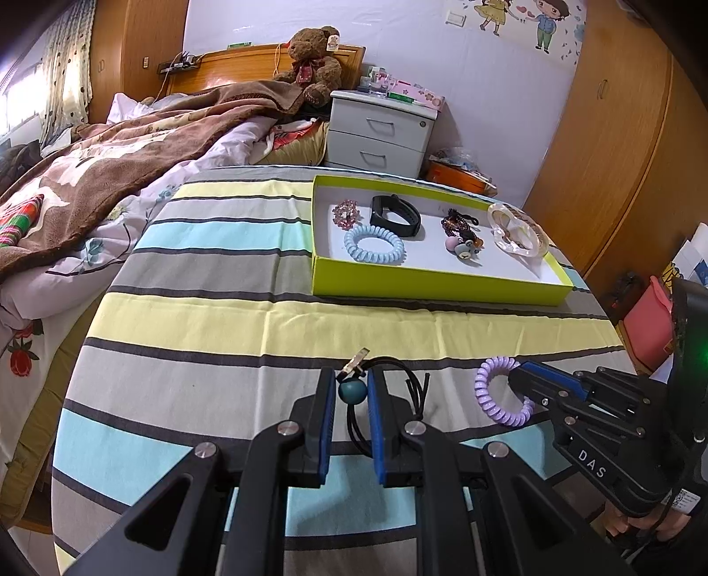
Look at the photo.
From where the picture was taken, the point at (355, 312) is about 8 inches away.
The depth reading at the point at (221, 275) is 8 inches.
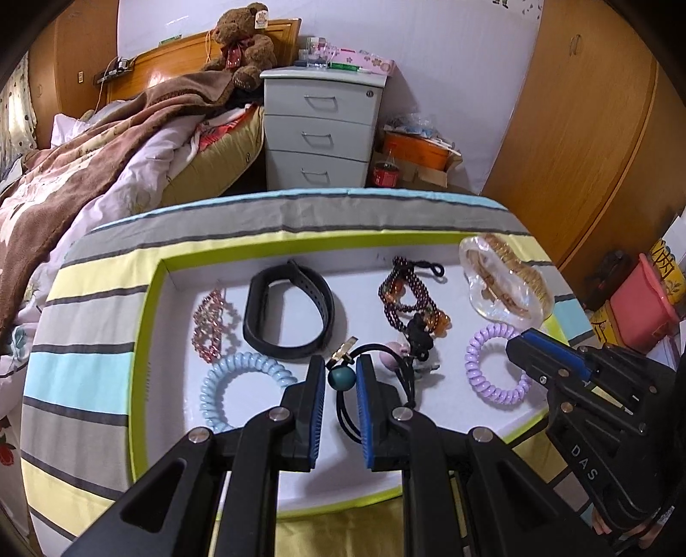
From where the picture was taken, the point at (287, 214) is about 9 inches away.
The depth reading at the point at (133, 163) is 15 inches.
